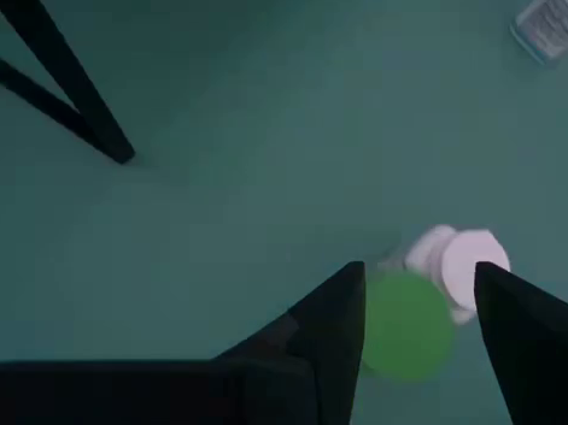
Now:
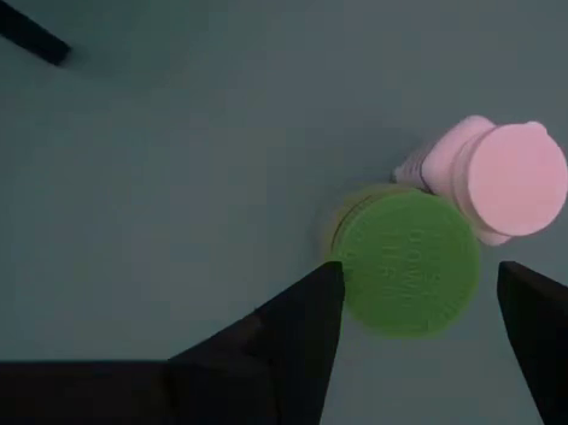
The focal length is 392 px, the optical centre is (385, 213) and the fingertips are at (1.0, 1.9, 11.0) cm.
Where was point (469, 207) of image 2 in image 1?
[443, 289]
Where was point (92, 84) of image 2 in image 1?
[146, 180]
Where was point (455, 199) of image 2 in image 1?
[432, 283]
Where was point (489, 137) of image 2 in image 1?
[453, 241]
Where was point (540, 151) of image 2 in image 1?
[490, 249]
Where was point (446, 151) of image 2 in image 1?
[424, 249]
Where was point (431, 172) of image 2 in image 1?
[412, 264]
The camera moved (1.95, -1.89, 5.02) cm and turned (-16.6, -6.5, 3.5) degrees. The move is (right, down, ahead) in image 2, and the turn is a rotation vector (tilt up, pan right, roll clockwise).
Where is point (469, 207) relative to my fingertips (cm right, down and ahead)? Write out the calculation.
In image 1: (443, 289)
Lens distortion: small
With the camera's turn undone = (443, 289) rotated by (16.6, 6.5, -3.5) degrees = (490, 170)
Disparity in y = 170 - 207 = -37 px
Pixels from centre = 170 - 213 = -43 px
Depth = (focal length * move down - pixels from centre * move ahead) / disparity = (392 * (-1.89) - (-43) * 5.02) / (-37) = (-740.88 - (-215.86)) / (-37) = -525.02 / (-37) = 14.2 cm
Right of the camera = (x - centre x) * depth / focal length = (469 - 385) * 14.2 / 392 = 3.0 cm
Down from the camera = (y - centre y) * depth / focal length = (207 - 213) * 14.2 / 392 = -0.2 cm
Offset = (right, down, depth) - fingertips = (3.0, -0.2, 14.2) - (1.0, 1.9, 11.0) = (2.0, -2.1, 3.2) cm
Is that point where the fingertips would close? no
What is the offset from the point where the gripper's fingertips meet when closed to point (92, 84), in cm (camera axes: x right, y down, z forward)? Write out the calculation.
In image 1: (146, 180)
Lens distortion: small
With the camera's turn undone = (146, 180) rotated by (16.6, 6.5, -3.5) degrees = (186, 79)
Disparity in x = 186 - 92 = 94 px
Pixels from centre = 186 - 385 = -199 px
Depth = (focal length * move right - pixels from centre * move ahead) / disparity = (392 * 1.95 - (-199) * 5.02) / 94 = (764.4 - (-998.98)) / 94 = 1763.38 / 94 = 18.8 cm
Right of the camera: about -14.3 cm
Down from the camera: about -6.2 cm
Offset = (right, down, depth) - fingertips = (-14.3, -6.2, 18.8) - (1.0, 1.9, 11.0) = (-15.3, -8.1, 7.8) cm
Is that point where the fingertips would close? no
